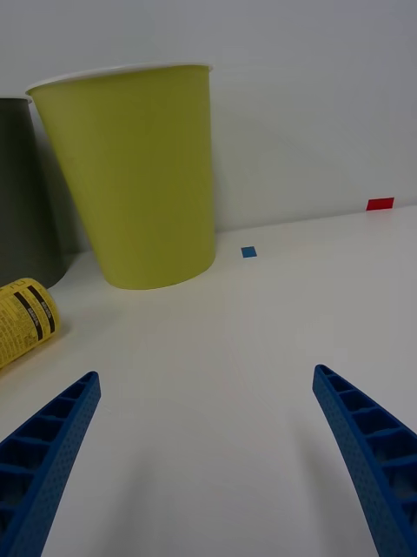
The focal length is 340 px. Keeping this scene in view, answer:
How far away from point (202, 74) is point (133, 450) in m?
0.348

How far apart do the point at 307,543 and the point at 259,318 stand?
193 millimetres

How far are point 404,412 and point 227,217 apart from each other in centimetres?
41.6

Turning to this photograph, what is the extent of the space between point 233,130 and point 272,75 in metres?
0.089

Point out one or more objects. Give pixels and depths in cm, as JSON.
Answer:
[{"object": "light green bin", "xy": [138, 174], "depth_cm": 35.1}]

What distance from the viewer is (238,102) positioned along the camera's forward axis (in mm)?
487

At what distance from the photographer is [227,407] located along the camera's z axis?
23.6 centimetres

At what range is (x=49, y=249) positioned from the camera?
1.516 ft

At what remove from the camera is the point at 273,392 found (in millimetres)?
243

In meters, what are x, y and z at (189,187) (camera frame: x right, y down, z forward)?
(-0.019, -0.102, 0.380)

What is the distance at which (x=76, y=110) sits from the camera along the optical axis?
0.320 m

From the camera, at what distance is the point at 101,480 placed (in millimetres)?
198

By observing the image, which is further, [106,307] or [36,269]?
[36,269]

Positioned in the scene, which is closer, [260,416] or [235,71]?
[260,416]

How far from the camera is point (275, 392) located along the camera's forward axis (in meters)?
0.241

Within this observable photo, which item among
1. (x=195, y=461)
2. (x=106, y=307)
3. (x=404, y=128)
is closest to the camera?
(x=195, y=461)

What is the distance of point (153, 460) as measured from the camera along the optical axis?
20.6cm

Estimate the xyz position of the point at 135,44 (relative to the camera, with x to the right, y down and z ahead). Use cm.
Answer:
(-9.4, -30.9, 44.5)
